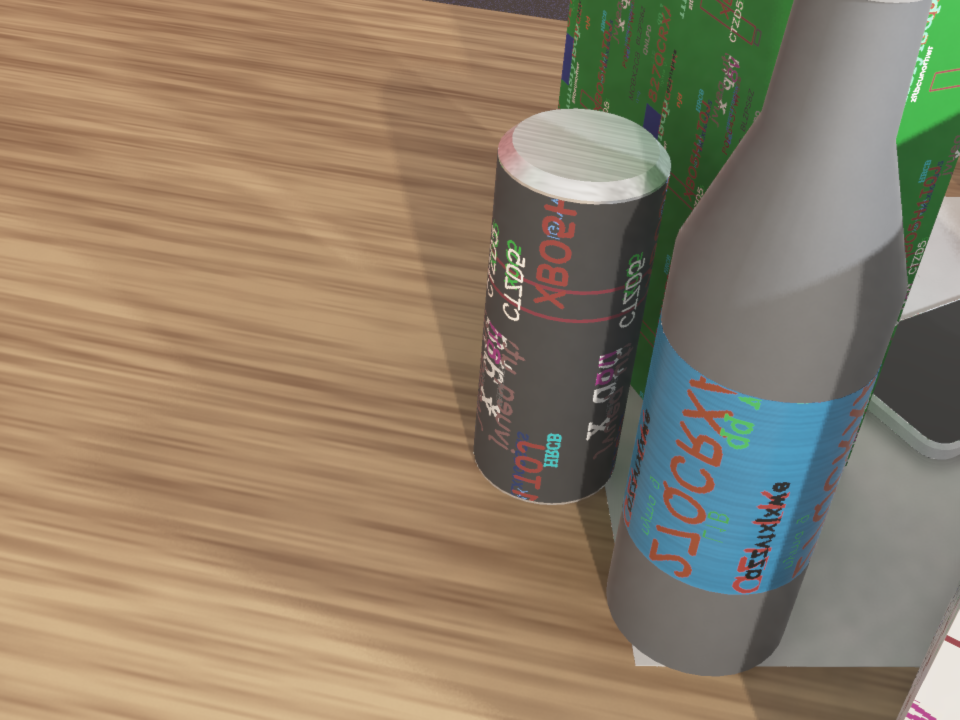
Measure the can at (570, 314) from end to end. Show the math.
Real size ≈ 13.8 cm
Edge pixels: (555, 504), (588, 110)
Size in the image = sqrt((588 - 555)^2 + (504 - 110)^2) = 395 px
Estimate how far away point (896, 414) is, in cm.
46.3
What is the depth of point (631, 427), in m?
0.46
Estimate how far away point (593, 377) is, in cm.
38.3
